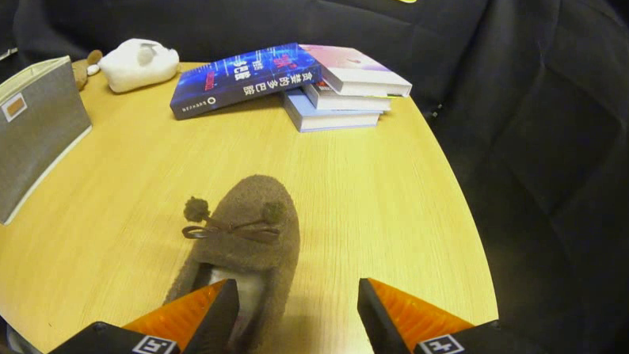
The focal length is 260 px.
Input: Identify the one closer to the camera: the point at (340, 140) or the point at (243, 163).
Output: point at (243, 163)
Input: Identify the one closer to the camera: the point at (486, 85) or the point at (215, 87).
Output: point at (215, 87)
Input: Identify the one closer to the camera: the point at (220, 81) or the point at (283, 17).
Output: point at (220, 81)
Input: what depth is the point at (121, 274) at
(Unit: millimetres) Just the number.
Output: 195
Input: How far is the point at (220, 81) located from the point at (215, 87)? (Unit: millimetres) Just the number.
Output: 20
